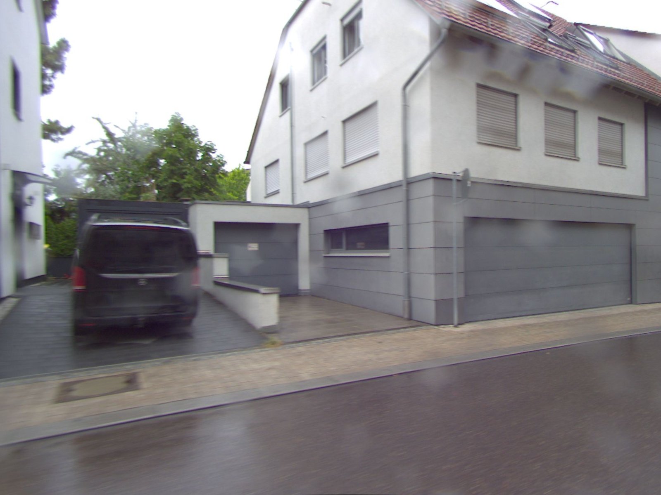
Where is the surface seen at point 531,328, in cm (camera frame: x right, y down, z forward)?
(396, 152, 778)

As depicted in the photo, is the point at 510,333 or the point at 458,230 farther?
the point at 458,230

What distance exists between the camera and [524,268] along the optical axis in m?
9.56

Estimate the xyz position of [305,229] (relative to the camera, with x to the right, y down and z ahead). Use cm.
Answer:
(-81, -55, 1333)

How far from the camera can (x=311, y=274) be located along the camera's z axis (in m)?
13.2

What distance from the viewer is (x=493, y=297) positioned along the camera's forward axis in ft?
29.6

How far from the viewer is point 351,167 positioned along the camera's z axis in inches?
424

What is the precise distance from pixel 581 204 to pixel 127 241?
10608 millimetres

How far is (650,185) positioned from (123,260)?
1456 centimetres

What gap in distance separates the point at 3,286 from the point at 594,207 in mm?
14067

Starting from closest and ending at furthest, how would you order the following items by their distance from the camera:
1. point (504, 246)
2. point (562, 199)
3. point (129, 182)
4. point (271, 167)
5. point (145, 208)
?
point (504, 246) → point (562, 199) → point (145, 208) → point (271, 167) → point (129, 182)

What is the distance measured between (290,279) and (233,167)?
27.8 meters

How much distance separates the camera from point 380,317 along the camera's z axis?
9188 millimetres

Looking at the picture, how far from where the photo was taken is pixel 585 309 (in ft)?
33.3

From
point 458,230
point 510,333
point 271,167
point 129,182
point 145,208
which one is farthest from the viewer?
point 129,182

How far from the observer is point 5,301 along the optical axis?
27.3 feet

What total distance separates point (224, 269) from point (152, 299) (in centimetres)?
382

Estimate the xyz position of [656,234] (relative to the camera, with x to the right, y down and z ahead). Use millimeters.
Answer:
(10298, -400, 12294)

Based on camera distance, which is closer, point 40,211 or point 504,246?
point 504,246

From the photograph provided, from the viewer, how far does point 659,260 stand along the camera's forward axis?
12462 mm

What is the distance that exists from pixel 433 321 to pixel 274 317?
3124 millimetres

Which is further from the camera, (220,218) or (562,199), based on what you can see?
(220,218)

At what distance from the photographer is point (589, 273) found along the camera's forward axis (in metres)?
10.9
